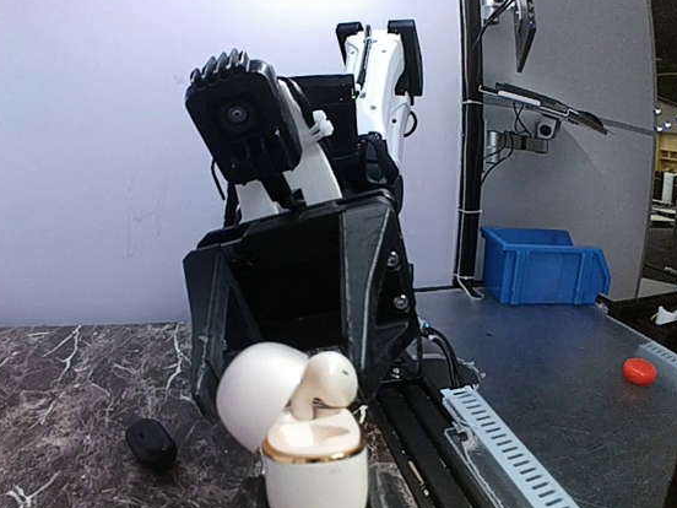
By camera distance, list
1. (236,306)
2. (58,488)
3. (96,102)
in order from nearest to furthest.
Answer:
1. (236,306)
2. (58,488)
3. (96,102)

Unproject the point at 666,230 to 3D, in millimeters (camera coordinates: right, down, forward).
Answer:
(4111, -338, 4173)

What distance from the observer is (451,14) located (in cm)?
67.9

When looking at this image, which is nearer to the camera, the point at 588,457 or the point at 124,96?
the point at 588,457

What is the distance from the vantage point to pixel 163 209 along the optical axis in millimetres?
665

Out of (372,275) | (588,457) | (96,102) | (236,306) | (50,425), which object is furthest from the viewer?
(96,102)

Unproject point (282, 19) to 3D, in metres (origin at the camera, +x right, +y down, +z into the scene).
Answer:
(-0.087, -0.393, 0.626)

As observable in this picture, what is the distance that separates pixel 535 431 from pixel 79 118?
0.790 m

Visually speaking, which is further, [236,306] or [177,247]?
[177,247]

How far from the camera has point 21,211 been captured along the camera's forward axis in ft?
1.982

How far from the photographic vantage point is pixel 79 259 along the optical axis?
65.0cm

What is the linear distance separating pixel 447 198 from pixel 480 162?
9.4 cm

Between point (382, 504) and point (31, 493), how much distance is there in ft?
1.181

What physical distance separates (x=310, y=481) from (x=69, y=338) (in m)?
0.639

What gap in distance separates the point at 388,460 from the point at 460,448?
2.79 inches

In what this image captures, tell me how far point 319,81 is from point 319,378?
0.662 feet

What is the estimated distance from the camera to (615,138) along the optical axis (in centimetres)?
102.5

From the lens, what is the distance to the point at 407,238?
2.544 feet

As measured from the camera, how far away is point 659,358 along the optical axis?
490 mm

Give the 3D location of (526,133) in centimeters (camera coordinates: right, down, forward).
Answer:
(40.5, -25.9, 82.0)

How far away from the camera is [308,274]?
0.196 meters

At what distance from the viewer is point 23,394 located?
0.390 m

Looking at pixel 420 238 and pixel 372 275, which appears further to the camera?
pixel 420 238
